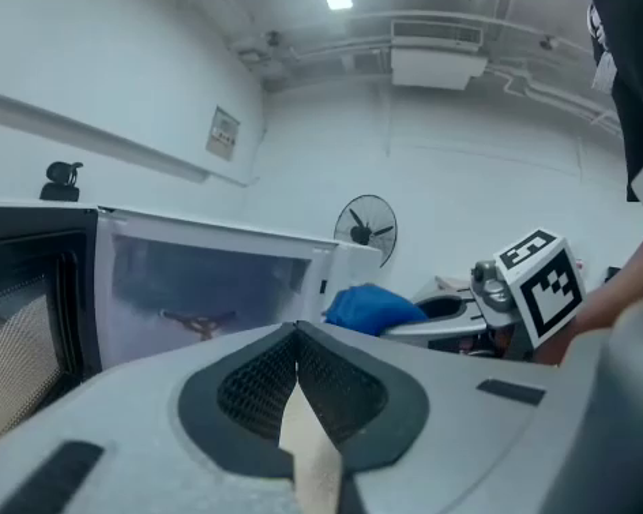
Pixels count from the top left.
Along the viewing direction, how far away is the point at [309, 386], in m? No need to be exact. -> 0.10m.
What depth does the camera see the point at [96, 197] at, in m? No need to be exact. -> It's 0.98m away.
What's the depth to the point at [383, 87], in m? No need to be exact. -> I'd say 2.08m.
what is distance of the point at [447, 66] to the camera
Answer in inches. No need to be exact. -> Estimated at 56in.
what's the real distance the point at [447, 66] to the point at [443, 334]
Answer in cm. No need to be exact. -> roughly 261cm
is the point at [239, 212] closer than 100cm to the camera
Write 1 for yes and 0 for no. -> 0
